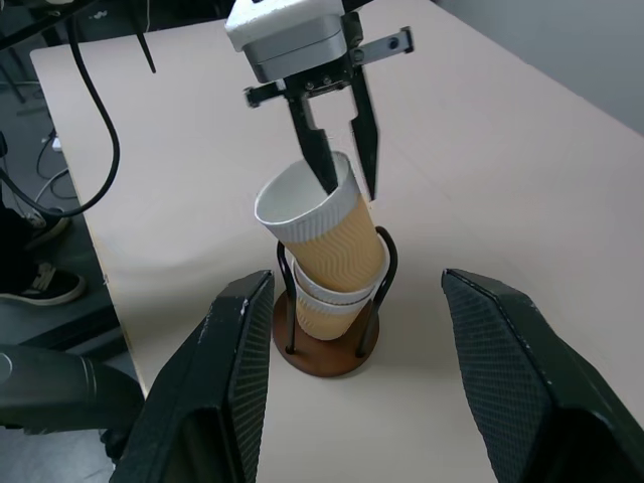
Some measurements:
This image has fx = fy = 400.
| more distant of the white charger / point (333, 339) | Not in frame |
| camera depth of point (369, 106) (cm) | 24.0 |
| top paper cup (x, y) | (313, 232) |
